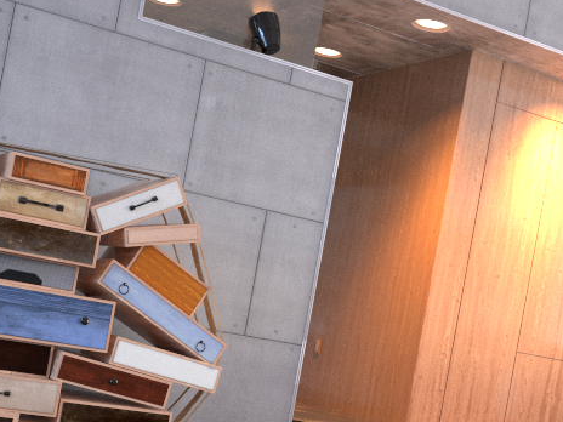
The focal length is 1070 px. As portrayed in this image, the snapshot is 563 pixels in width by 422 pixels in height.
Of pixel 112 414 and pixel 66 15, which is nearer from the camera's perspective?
pixel 112 414

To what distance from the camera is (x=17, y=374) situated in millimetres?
4584

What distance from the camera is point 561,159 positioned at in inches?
293

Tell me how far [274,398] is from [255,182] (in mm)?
1194

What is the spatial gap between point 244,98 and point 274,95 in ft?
0.60

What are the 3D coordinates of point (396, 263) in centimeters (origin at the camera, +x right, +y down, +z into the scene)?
(79, 36, 737)

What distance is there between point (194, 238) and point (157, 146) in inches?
36.2

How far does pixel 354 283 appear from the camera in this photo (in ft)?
25.6

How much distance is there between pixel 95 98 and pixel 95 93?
0.02 metres

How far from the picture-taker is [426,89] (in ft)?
24.6

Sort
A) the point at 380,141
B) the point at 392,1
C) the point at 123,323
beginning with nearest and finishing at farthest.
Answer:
1. the point at 123,323
2. the point at 392,1
3. the point at 380,141

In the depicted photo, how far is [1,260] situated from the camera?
4.56 meters

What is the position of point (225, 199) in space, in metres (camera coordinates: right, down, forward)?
(-0.30, -0.06, 5.78)

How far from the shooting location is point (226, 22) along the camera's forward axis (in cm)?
592

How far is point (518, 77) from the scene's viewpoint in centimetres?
728

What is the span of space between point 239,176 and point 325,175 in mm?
529

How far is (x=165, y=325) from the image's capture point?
4842mm

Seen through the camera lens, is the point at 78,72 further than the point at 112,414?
Yes

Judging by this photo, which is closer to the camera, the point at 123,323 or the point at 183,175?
the point at 123,323

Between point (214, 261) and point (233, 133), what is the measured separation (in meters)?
0.69

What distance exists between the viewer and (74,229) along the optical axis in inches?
182

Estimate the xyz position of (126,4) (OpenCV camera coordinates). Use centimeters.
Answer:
(-78, -103, 556)

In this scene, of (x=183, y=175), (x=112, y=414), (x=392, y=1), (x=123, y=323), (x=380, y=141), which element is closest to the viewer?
(x=112, y=414)
